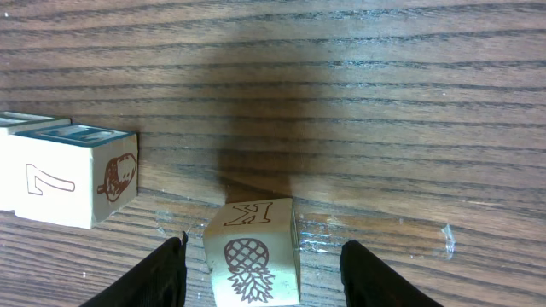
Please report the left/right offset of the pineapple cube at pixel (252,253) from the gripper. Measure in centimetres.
I need to move sideways to line up with the pineapple cube at pixel (252,253), and the move is 0.6 cm left.

